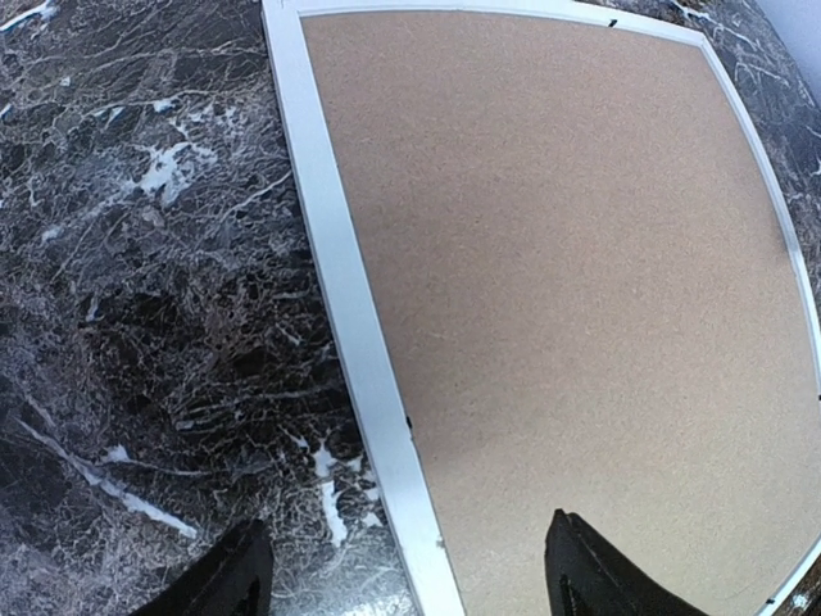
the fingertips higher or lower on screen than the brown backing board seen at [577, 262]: Lower.
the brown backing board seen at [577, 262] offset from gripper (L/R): 2.9 in right.
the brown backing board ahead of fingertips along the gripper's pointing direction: 4.4 in.
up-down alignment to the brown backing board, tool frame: 1.3 in up.
